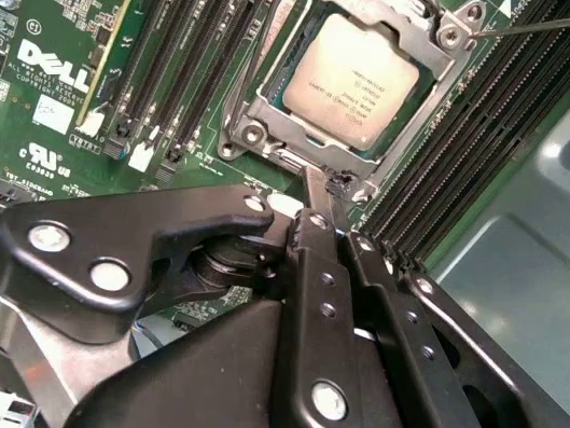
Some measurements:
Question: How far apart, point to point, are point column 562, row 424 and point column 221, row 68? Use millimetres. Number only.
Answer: 150

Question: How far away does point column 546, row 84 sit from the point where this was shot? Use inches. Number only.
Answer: 7.0

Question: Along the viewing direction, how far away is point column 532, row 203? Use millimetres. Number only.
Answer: 182

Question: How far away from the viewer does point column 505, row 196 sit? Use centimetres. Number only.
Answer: 19.6

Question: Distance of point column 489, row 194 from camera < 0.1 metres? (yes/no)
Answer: No.

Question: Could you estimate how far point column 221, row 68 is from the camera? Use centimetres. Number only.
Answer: 16.4

